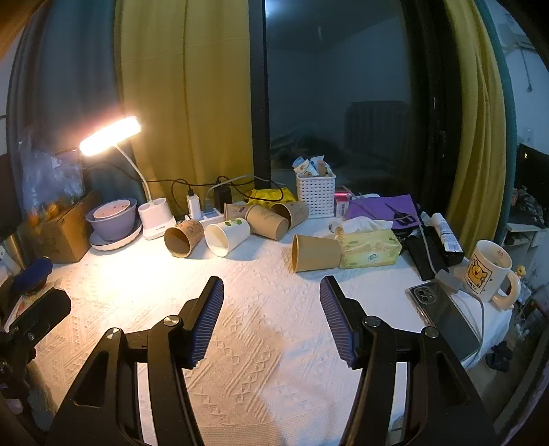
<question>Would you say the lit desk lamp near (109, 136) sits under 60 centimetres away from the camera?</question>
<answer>Yes</answer>
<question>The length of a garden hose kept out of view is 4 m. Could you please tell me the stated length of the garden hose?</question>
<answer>4 m</answer>
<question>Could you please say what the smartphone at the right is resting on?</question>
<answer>The smartphone is lying on the table.</answer>
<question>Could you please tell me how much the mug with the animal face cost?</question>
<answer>Can't tell from the photo</answer>
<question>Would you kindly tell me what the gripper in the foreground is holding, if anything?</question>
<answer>Nothing</answer>
